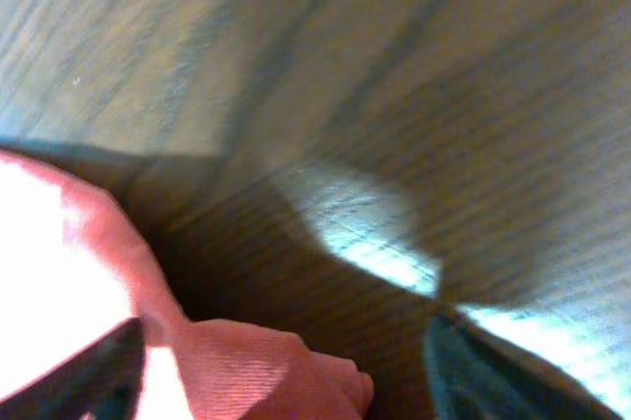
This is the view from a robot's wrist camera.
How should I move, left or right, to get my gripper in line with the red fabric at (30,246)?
left

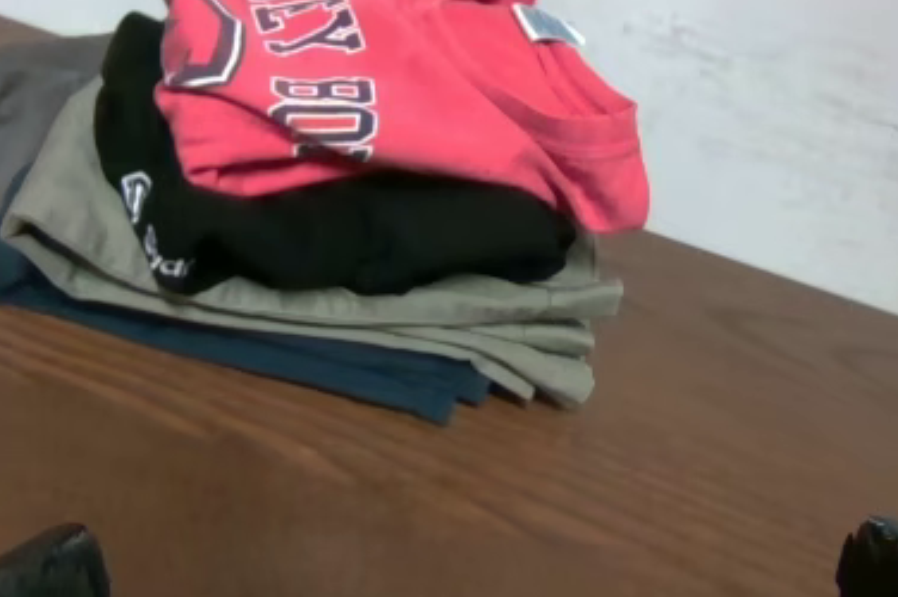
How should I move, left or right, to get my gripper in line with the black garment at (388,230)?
left

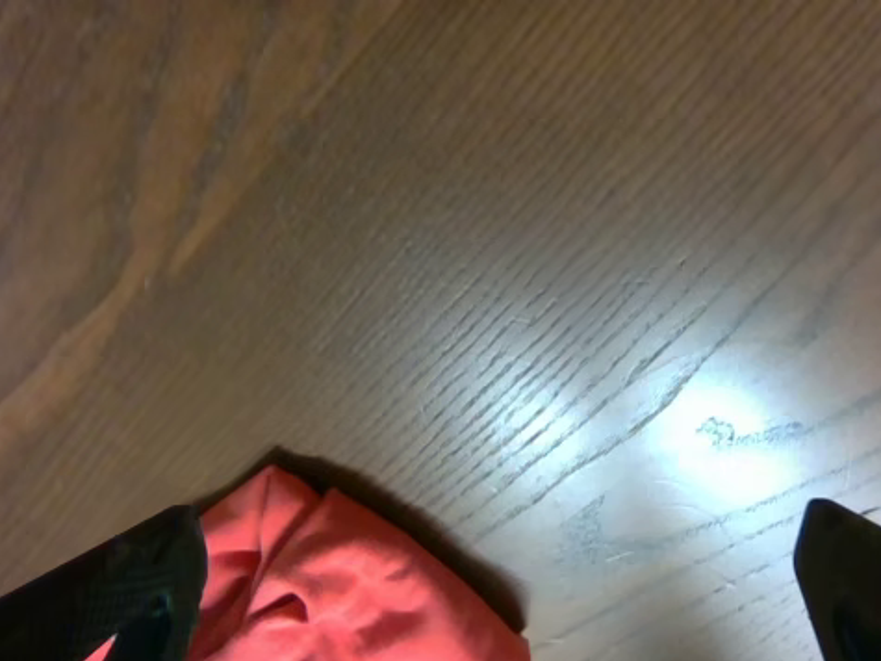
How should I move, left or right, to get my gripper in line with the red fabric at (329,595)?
left

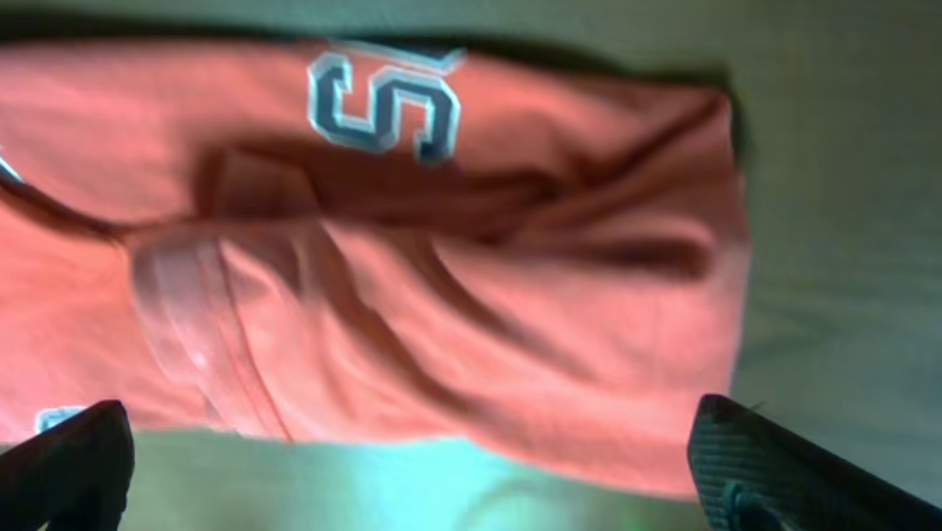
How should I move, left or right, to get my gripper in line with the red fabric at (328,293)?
left

